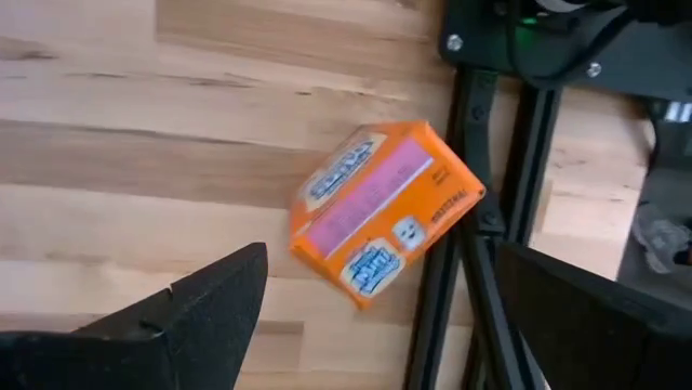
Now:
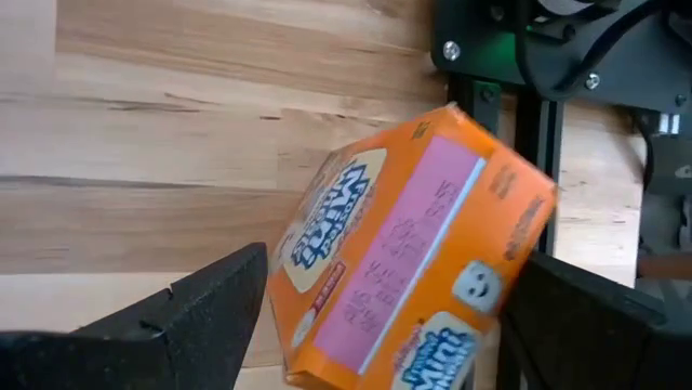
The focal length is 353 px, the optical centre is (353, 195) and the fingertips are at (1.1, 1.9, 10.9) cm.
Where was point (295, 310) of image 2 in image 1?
[302, 220]
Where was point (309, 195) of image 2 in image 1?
[335, 154]
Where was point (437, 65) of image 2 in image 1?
[442, 55]
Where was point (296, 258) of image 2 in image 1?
[313, 192]
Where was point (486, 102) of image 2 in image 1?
[482, 88]
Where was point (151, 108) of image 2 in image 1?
[219, 84]
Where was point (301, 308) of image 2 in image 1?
[306, 219]
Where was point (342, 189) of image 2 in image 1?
[355, 154]
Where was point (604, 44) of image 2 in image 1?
[604, 37]
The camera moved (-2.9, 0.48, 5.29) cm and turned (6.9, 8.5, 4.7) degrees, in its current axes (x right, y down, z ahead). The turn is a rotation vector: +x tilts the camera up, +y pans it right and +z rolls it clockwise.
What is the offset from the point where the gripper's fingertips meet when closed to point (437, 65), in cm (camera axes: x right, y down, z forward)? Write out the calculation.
Match in image 1: (442, 55)
Lens distortion: small
Without the rotation = (442, 55) rotated by (-6.9, -8.5, -4.7) degrees = (376, 101)
Shift in x = 376 - 437 = -61 px
Pixels from centre = 376 - 353 = 23 px
Depth = (focal length * move right - pixels from centre * move ahead) / shift = (353 * (-2.9) - 23 * 5.29) / (-61) = (-1023.7 - 121.67) / (-61) = -1145.37 / (-61) = 18.8 cm
Right of the camera = (x - centre x) * depth / focal length = (437 - 353) * 18.8 / 353 = 4.5 cm
Down from the camera = (y - centre y) * depth / focal length = (65 - 195) * 18.8 / 353 = -6.9 cm
Offset = (right, down, depth) - fingertips = (4.5, -6.9, 18.8) - (1.1, 1.9, 10.9) = (3.4, -8.8, 7.9) cm
Between the fingers? no
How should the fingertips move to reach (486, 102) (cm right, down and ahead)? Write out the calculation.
Match in image 1: (482, 88)
Lens distortion: small
Without the rotation = (482, 88) rotated by (-6.9, -8.5, -4.7) degrees = (416, 129)
Shift in x = 416 - 486 = -70 px
Pixels from centre = 416 - 353 = 63 px
Depth = (focal length * move right - pixels from centre * move ahead) / shift = (353 * (-2.9) - 63 * 5.29) / (-70) = (-1023.7 - 333.27) / (-70) = -1356.97 / (-70) = 19.4 cm
Right of the camera = (x - centre x) * depth / focal length = (486 - 353) * 19.4 / 353 = 7.3 cm
Down from the camera = (y - centre y) * depth / focal length = (102 - 195) * 19.4 / 353 = -5.1 cm
Offset = (right, down, depth) - fingertips = (7.3, -5.1, 19.4) - (1.1, 1.9, 10.9) = (6.2, -7.0, 8.5) cm
Between the fingers? no
